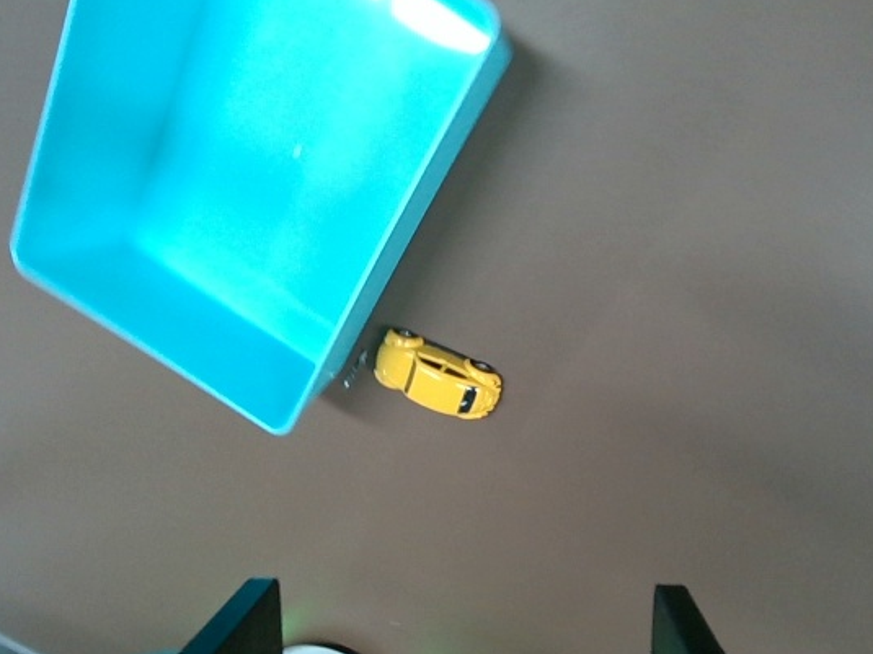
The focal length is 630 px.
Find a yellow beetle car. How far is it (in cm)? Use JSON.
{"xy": [457, 385], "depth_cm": 50.4}
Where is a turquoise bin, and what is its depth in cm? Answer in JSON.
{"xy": [250, 141], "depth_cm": 49.9}
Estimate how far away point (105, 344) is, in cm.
59.1
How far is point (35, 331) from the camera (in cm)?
60.1
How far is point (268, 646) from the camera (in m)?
0.145
